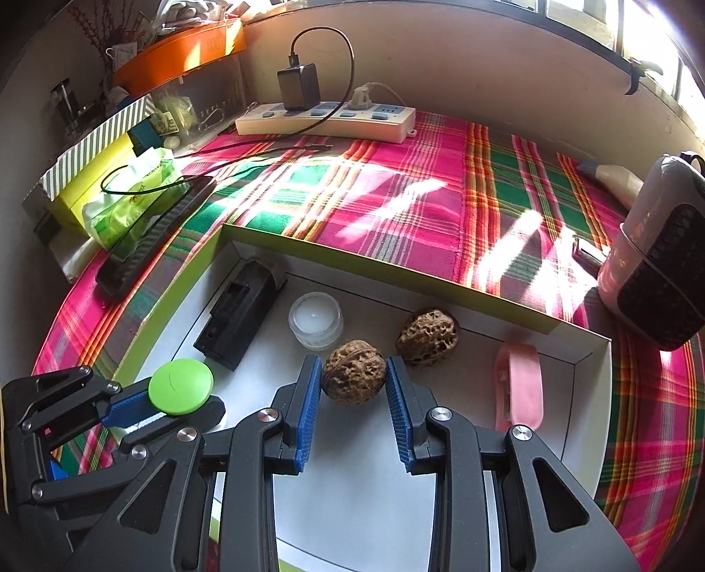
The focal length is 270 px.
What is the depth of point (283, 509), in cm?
9.7
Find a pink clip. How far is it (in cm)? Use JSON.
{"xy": [517, 368], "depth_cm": 10.4}
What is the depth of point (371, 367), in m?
0.110
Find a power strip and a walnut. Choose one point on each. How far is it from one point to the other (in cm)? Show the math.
Power strip: pixel (390, 124), depth ≈ 25.2 cm
Walnut: pixel (356, 370), depth ≈ 10.8 cm
Difference across the image ≈ 22.2 cm
Depth difference = 25.2 - 10.8 = 14.4 cm
Straight-line distance = sqrt(difference across the image^2 + depth difference^2) = sqrt(22.2^2 + 14.4^2) = 26.5 cm
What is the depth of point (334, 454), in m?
0.112
